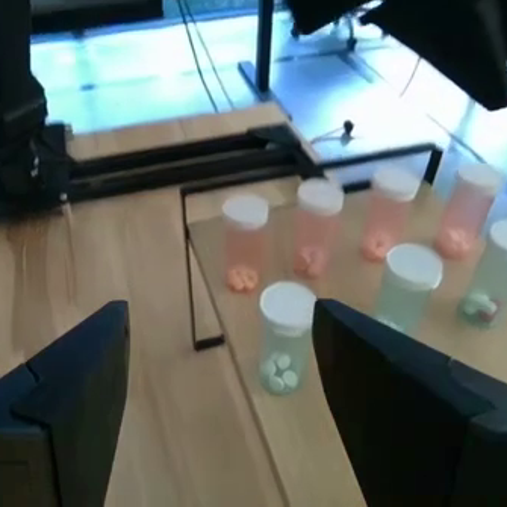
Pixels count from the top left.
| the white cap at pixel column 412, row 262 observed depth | 24.2cm |
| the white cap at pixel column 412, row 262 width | 2.6cm |
